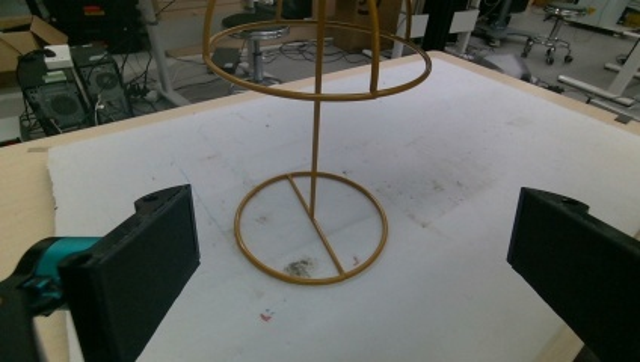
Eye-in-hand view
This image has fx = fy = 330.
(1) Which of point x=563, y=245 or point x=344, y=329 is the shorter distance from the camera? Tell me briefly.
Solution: That's point x=563, y=245.
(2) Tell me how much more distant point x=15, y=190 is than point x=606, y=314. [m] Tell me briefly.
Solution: Something like 0.309 meters.
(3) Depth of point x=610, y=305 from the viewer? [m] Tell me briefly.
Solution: 0.065 meters, roughly.
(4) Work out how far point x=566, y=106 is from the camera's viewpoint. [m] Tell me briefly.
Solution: Roughly 0.620 meters.
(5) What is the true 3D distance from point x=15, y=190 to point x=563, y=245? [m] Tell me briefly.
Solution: Roughly 0.505 meters in a straight line.
